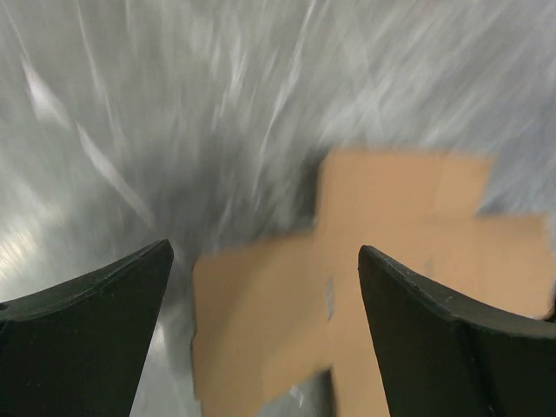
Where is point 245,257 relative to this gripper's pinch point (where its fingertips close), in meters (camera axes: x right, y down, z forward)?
(-0.014, 0.012, 0.064)

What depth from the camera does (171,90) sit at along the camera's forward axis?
195 millimetres

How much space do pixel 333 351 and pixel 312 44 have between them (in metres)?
0.220

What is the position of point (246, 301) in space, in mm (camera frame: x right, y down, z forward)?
(-19, 57, 213)

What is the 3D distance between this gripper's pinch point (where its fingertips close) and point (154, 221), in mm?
77

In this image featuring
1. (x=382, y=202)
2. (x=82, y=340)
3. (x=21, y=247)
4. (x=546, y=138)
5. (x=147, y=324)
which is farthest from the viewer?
(x=546, y=138)

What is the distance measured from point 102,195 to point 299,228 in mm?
123

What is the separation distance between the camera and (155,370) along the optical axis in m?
0.192

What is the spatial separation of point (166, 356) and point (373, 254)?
138 millimetres

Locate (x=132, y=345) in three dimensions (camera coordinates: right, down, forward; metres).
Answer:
(-0.048, 0.045, 0.112)

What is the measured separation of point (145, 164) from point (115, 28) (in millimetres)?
74

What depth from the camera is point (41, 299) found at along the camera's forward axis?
83 millimetres

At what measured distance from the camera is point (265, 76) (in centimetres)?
22.1

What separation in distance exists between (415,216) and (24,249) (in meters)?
0.267

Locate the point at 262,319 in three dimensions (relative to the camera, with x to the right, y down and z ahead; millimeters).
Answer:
(-9, 70, 219)

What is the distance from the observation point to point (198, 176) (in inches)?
7.97

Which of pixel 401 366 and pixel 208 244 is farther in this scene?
pixel 208 244

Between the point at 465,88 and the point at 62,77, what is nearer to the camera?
the point at 62,77

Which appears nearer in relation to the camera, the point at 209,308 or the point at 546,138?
the point at 209,308

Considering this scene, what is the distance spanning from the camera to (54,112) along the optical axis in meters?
0.169

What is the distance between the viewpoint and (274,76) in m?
0.224

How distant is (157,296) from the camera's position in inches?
5.30

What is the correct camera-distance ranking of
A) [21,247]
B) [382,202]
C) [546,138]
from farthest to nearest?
[546,138] → [382,202] → [21,247]

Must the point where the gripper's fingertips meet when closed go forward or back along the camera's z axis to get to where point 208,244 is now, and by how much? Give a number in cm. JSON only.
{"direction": "forward", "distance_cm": 5.6}

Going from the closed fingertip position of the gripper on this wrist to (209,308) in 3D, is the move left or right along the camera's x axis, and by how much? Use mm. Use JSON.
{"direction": "left", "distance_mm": 34}

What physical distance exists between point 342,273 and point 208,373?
11.4cm

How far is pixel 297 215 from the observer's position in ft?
0.765
